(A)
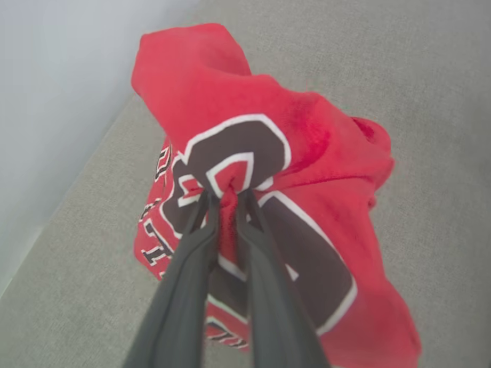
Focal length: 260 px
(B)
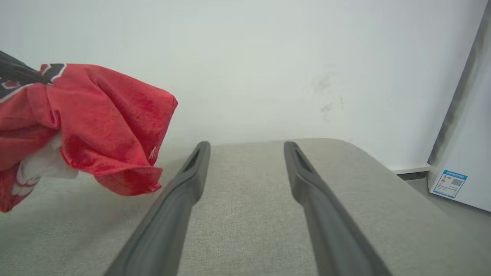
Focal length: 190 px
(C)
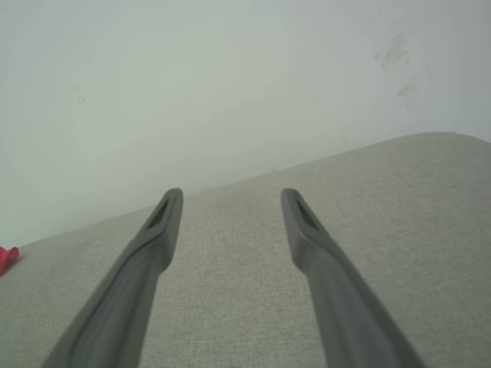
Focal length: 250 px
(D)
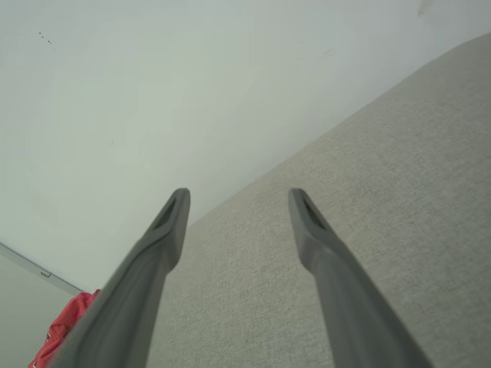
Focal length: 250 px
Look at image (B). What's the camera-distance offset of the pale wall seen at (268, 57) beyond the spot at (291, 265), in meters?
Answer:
0.376 metres.
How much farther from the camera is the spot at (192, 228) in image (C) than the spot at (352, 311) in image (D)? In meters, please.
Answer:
0.322 metres.
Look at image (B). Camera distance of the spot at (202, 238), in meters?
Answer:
0.236 metres.
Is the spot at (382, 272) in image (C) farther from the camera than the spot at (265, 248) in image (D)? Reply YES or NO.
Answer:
NO.
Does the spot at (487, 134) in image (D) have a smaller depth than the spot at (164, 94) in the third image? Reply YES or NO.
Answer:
YES.
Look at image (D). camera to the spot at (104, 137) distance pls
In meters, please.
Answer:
0.650 metres.
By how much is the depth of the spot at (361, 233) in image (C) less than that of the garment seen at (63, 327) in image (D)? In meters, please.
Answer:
0.206 metres.
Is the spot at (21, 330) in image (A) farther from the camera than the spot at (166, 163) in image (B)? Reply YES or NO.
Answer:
NO.
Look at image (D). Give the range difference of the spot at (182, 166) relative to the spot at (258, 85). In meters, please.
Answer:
0.111 metres.
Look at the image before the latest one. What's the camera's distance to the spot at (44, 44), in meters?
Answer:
0.538 metres.
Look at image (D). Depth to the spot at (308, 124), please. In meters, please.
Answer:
0.626 metres.
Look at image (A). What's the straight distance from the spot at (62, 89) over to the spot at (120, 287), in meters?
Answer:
0.354 metres.
